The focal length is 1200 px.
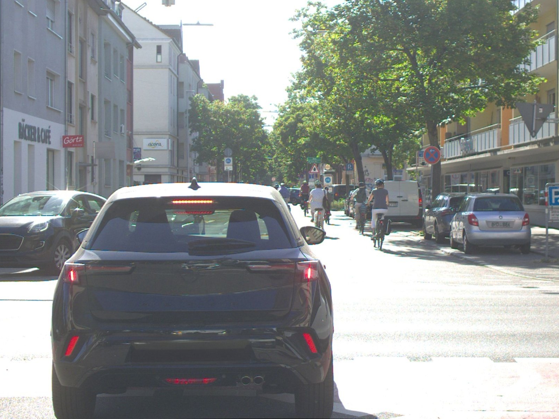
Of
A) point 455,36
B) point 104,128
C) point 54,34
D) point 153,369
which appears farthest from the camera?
point 104,128

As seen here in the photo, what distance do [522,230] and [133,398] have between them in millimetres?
21753

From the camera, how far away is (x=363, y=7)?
39167 millimetres

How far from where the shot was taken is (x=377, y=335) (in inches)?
474

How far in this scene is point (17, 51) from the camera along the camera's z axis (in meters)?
36.6

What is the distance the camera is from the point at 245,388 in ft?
24.9

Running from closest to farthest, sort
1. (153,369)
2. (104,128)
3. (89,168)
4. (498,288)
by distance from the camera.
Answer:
(153,369) < (498,288) < (89,168) < (104,128)

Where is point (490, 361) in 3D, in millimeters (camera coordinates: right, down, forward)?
(1839, 1315, 10456)

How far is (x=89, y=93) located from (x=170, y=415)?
4379cm

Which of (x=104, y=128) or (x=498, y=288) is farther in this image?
(x=104, y=128)

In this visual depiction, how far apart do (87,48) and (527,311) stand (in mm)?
38361

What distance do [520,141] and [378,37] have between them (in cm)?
1780

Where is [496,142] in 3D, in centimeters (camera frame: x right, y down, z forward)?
(1047, -322, 5771)

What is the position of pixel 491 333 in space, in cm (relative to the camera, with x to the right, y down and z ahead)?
(218, 127, 1233)

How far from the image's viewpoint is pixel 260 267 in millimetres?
7221

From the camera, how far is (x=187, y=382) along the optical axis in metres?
6.95

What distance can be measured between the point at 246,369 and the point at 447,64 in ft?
109

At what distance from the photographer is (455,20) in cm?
3612

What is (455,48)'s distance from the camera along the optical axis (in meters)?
38.2

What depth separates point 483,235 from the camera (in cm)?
2932

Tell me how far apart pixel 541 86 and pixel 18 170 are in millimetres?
18444

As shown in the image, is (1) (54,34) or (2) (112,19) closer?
(1) (54,34)

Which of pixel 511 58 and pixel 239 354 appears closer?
pixel 239 354
